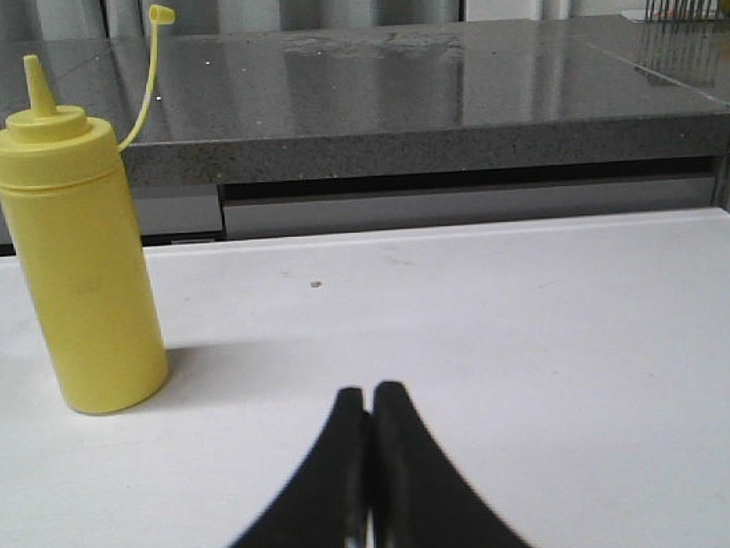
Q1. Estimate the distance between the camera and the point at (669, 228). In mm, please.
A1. Maybe 585 millimeters.

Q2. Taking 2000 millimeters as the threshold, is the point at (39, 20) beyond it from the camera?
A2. No

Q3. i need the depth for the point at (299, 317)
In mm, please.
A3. 482 millimeters from the camera.

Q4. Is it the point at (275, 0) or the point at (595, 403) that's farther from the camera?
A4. The point at (275, 0) is further away.

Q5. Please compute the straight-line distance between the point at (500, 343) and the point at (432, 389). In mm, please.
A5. About 67 millimeters apart.

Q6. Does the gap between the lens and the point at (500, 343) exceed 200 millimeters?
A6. Yes

